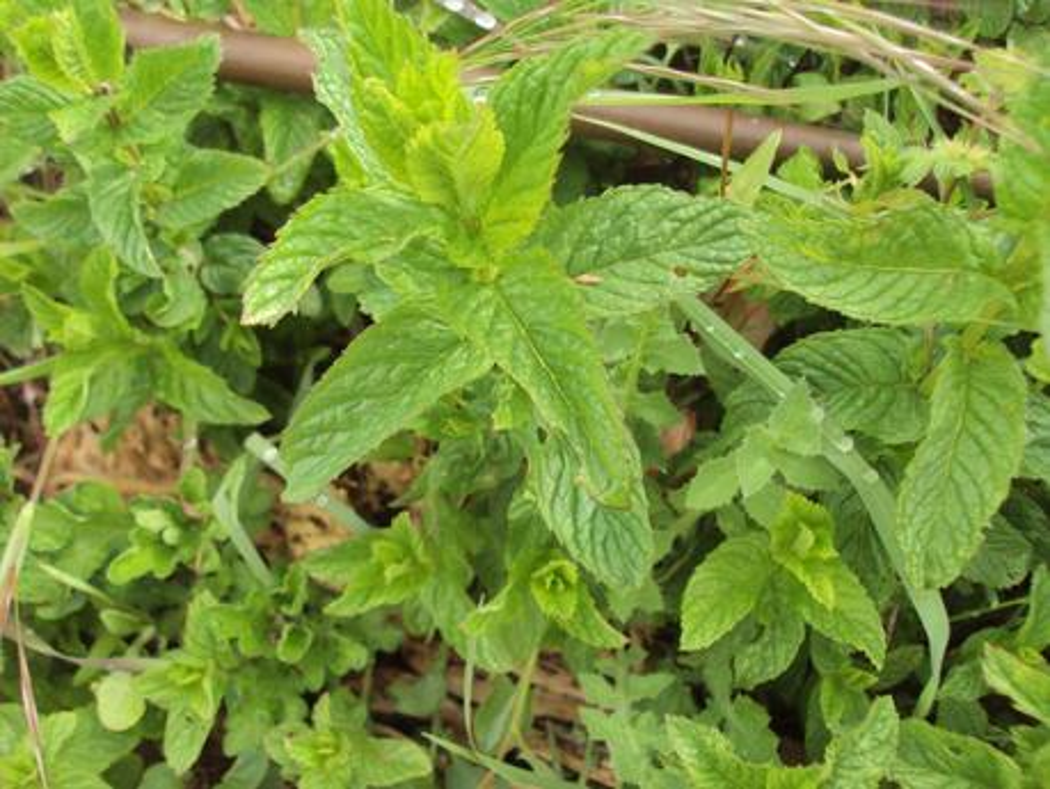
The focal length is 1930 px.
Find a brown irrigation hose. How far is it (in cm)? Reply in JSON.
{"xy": [650, 120], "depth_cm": 58.6}
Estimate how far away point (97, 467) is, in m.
0.656
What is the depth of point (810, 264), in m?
0.443
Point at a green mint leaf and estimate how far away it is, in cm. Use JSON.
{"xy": [886, 264], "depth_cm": 43.8}
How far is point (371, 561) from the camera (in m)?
0.543
